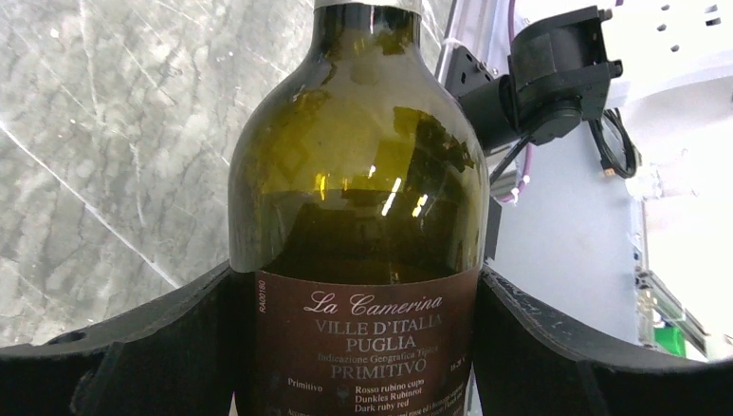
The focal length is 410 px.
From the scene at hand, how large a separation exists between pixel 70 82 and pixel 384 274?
0.220m

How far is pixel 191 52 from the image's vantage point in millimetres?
265

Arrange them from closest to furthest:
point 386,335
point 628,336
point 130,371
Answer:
point 130,371 < point 386,335 < point 628,336

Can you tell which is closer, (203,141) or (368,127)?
(368,127)

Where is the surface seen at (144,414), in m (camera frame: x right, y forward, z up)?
(-0.041, 0.074, -0.038)

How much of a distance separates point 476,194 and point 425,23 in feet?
1.275

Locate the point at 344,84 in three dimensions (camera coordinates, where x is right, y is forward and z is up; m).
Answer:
(-0.005, 0.098, 0.029)

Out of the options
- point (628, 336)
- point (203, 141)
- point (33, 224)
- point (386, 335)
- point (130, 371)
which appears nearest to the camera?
point (130, 371)

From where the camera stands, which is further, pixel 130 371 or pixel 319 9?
pixel 319 9

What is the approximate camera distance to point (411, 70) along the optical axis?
0.104 meters

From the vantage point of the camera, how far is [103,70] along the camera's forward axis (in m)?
0.231

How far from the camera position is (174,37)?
0.856 ft

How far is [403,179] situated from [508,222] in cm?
39.0

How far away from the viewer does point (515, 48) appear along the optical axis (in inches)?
13.28

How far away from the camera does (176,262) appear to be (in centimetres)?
23.0

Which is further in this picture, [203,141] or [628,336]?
[628,336]

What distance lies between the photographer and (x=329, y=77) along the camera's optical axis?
99 mm

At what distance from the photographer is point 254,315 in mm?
101

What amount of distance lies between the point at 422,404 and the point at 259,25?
0.289m

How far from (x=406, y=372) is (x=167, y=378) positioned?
51 mm

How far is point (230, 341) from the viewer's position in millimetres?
117

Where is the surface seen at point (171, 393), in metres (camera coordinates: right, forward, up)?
(-0.040, 0.084, -0.038)
